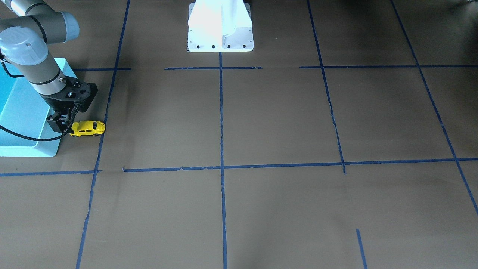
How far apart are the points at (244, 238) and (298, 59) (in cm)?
69.9
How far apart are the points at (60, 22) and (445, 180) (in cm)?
124.5
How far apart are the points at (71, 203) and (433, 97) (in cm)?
131.2
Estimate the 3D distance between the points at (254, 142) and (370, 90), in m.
0.50
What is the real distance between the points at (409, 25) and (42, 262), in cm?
158.8
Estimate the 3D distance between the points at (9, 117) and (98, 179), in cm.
40.1
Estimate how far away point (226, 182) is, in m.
0.81
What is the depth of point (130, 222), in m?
0.76
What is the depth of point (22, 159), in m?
0.81
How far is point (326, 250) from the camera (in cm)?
74.9
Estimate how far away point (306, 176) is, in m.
0.84
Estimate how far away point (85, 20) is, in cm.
106.6
